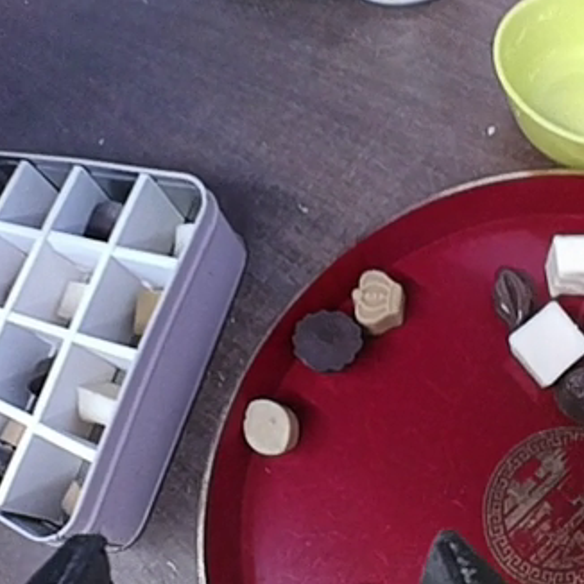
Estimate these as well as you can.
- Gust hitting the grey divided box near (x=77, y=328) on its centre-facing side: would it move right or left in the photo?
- left
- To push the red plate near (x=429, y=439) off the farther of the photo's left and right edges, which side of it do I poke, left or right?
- right
